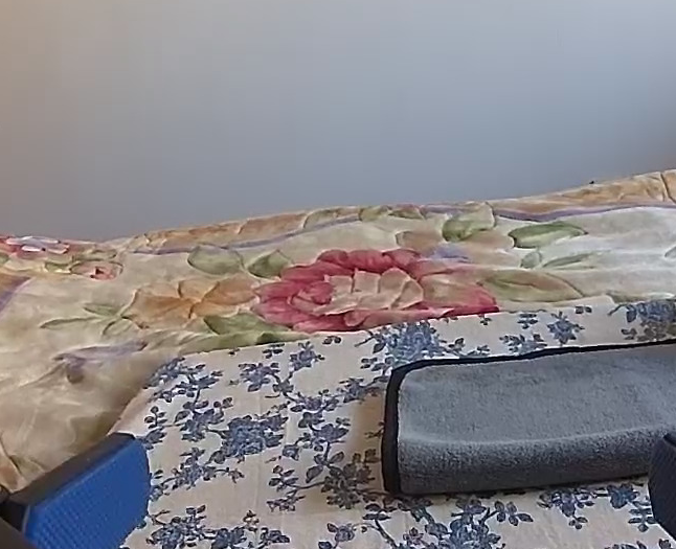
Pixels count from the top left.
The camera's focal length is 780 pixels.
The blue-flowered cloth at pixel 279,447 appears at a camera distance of 1.7 feet.
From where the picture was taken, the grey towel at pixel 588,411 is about 1.6 feet away.
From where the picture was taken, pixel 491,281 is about 2.7 feet away.
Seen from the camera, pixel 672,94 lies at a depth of 5.6 feet.
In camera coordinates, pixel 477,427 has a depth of 1.6 feet.
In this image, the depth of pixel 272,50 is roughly 5.6 feet.
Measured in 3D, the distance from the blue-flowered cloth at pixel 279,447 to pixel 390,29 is 4.5 feet.
